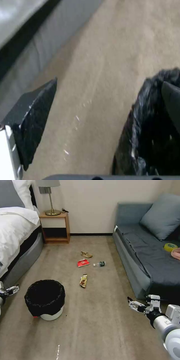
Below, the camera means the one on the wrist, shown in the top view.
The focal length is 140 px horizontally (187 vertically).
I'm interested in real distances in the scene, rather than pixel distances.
As the crow flies, the point at column 35, row 12 to the point at column 164, row 36 is 668 mm.
The point at column 6, row 18 has a depth from the camera of 254 mm.
The point at column 164, row 36 is farther from the camera than the point at column 46, row 17 by 242 mm.
The 3D distance between the point at column 52, row 67 and the point at column 146, row 108 comes to 461 mm.
From the lens, the point at column 52, row 67 is about 600 mm away.
The point at column 6, row 18 and the point at column 71, row 145 sit about 323 mm from each other.
The point at column 35, row 12 lies at roughly 437 mm from the camera.
In this image, the depth of the point at column 71, row 145 is roughly 456 mm.
